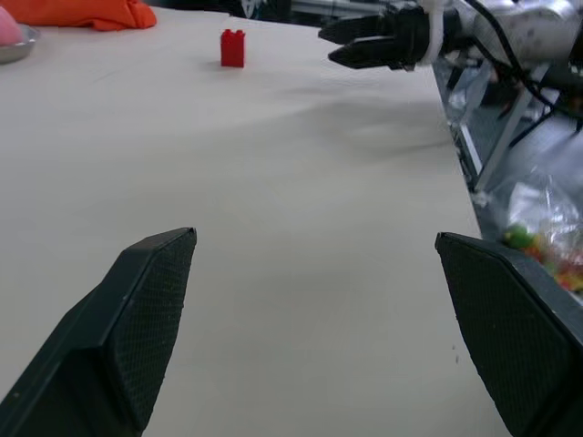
Measured end to end, the red cube at x=231, y=40 is approximately 0.04 metres.
The red cube at x=231, y=40 is approximately 0.03 metres in width.
